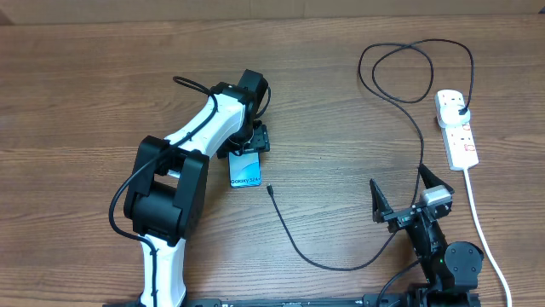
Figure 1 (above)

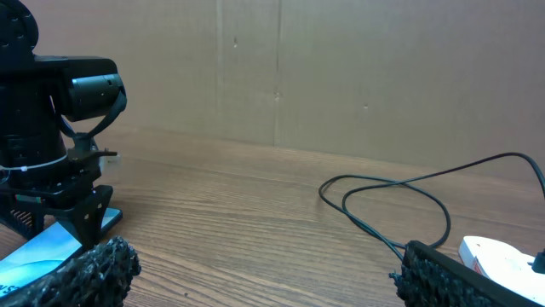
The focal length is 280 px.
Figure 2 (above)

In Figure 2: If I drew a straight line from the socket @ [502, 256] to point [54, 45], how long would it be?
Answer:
Approx. 103.2 cm
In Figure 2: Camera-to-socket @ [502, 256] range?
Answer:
Approx. 31.0 cm
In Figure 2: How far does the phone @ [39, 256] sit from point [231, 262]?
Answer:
Approx. 21.3 cm
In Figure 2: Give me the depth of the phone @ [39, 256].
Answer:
Approx. 30.5 cm
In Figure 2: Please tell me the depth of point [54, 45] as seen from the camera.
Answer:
Approx. 74.0 cm
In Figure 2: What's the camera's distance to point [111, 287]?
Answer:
Approx. 8.2 cm
